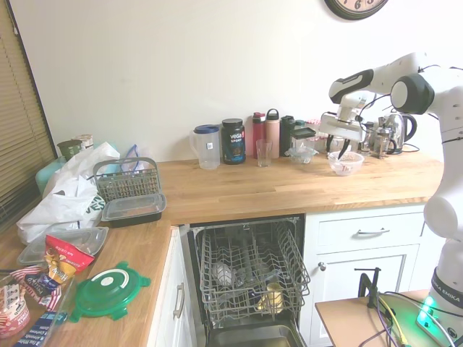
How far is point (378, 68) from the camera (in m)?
0.933
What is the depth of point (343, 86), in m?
1.062
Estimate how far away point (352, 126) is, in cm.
122.6
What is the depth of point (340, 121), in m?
1.236
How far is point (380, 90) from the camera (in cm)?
93.7
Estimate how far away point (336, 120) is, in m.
1.257
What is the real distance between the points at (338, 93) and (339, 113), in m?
0.155
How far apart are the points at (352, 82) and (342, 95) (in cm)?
7.5
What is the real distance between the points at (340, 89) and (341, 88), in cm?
0.8
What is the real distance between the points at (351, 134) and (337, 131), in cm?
6.2
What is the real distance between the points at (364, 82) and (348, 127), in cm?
30.4
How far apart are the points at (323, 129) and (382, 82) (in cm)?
39.5
